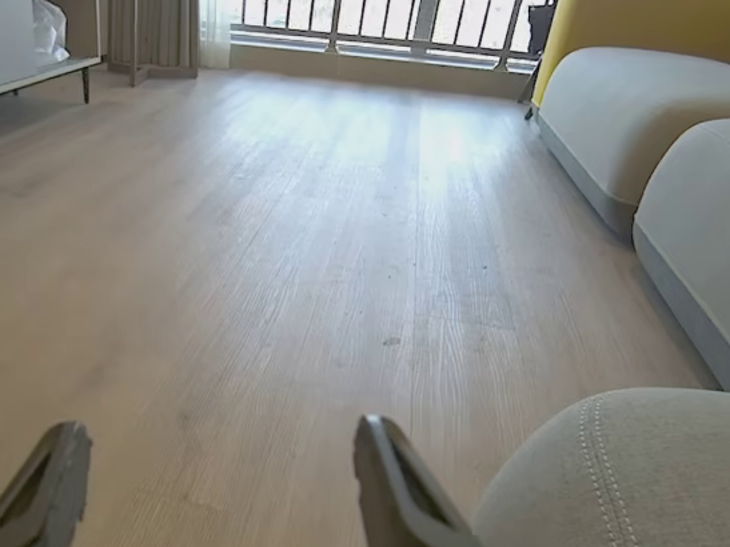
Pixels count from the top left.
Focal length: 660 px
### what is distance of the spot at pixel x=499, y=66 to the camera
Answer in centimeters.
333 cm

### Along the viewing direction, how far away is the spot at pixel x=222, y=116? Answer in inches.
96 in

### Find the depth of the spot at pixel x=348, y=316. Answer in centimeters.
119 cm

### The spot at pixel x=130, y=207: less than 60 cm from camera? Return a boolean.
False

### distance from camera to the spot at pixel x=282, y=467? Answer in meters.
0.81 m

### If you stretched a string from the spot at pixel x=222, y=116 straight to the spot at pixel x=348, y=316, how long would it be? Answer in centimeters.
149 cm

